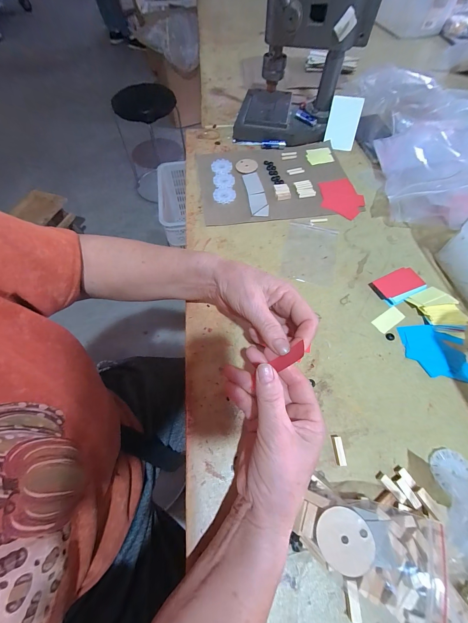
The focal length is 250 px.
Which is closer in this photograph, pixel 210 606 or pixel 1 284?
pixel 210 606

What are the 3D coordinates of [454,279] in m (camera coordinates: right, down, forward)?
(0.318, -0.046, 0.359)

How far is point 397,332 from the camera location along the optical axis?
0.327m

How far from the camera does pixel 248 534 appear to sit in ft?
0.593

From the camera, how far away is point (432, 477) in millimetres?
250

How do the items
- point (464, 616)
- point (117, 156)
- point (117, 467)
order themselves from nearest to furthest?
point (464, 616), point (117, 467), point (117, 156)

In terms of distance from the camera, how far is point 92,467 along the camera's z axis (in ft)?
0.880

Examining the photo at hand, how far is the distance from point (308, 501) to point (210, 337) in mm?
193

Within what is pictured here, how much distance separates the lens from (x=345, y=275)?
371 millimetres

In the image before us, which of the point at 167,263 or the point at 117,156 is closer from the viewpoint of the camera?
the point at 167,263

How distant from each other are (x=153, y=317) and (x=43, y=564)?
99.0 centimetres

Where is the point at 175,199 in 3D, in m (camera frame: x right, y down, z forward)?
(-0.313, -0.595, 1.320)

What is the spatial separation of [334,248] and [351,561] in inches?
14.30

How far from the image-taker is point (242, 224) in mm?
417

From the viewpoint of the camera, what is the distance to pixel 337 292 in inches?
14.07

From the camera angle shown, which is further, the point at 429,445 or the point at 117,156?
the point at 117,156

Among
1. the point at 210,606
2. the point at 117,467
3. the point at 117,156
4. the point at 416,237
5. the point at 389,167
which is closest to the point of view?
the point at 210,606

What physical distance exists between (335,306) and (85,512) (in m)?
0.377

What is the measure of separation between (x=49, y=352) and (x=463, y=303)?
524 mm

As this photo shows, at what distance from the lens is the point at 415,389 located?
29.4 cm

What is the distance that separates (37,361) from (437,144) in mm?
664

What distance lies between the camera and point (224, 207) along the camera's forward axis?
1.430 ft

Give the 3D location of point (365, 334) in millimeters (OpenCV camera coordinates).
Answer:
(173, 30, 328)
